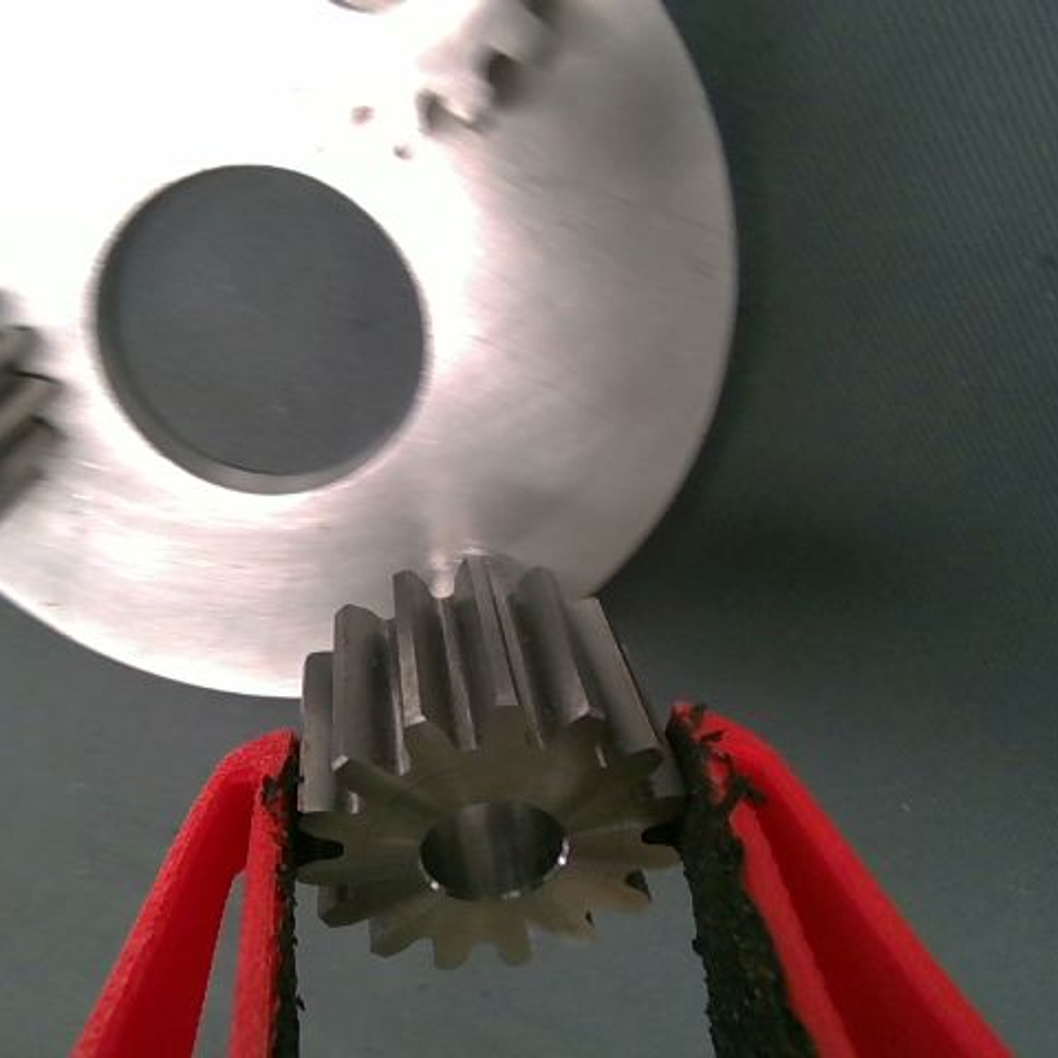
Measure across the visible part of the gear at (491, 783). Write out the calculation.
Actual size ≈ 4.4 cm
Endpoints: (491, 560), (491, 942)
Size in pixels = 942 − 560 = 382 px
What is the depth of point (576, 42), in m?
0.106
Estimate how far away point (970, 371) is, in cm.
13.2
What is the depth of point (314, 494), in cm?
13.9
